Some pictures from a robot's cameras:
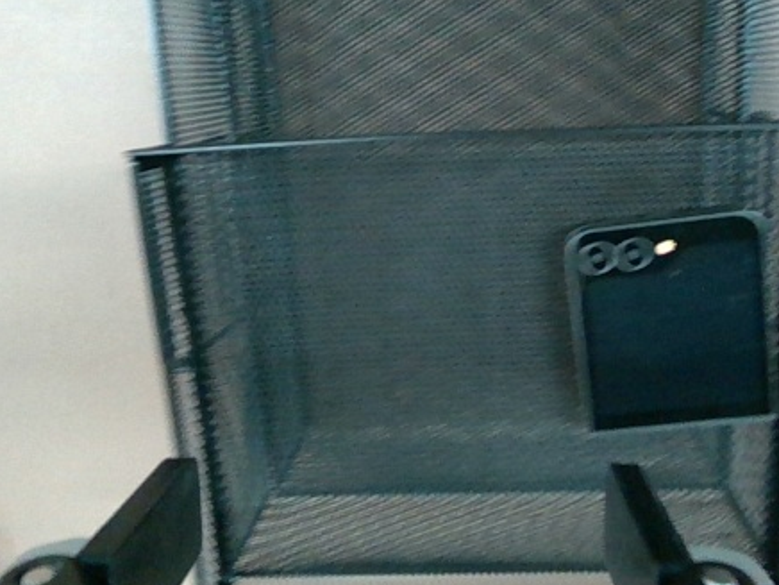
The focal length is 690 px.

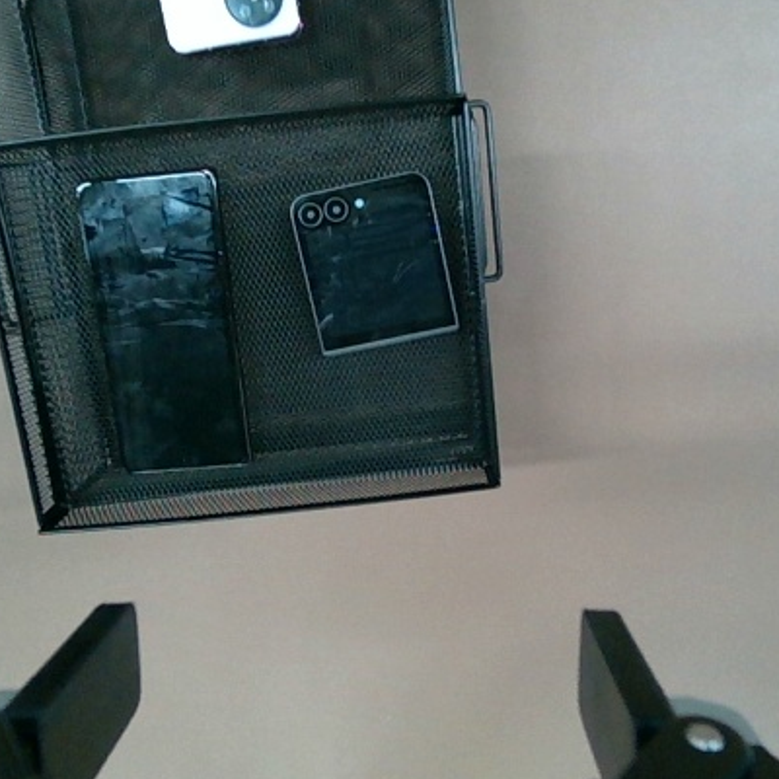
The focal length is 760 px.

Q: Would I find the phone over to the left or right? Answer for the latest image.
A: left
